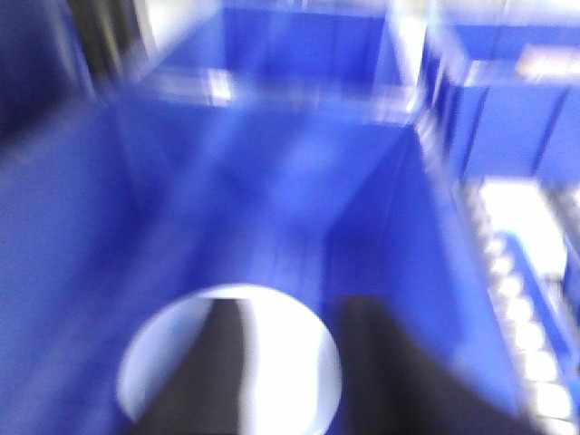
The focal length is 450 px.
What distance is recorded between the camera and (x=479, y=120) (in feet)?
1.939

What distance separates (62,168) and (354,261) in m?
0.314

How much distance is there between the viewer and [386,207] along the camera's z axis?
516 mm

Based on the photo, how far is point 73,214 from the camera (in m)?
0.416

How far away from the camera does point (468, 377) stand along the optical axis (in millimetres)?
248

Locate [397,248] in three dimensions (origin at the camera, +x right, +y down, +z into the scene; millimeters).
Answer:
(110, 47, 457)

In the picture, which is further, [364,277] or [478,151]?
[478,151]

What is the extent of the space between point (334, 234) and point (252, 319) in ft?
0.785

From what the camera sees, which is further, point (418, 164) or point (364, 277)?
point (364, 277)

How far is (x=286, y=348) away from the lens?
15.71 inches

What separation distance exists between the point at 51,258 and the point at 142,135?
165 millimetres

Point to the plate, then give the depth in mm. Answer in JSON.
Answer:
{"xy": [282, 363], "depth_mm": 392}

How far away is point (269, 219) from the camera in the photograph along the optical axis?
54.6cm

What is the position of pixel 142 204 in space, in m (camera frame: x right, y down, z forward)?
(-0.177, 0.002, 0.542)

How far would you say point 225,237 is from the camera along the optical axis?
1.774 feet

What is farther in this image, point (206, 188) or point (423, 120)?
point (206, 188)

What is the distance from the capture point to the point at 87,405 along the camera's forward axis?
0.371 metres

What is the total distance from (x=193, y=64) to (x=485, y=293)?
0.586 meters

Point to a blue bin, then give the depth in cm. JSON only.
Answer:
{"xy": [273, 181], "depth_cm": 51.4}
